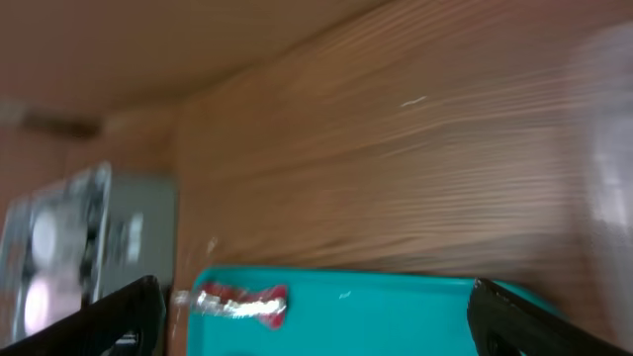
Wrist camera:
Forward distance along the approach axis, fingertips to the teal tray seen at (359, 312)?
6.3 in.

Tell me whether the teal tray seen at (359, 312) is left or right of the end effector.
Right.

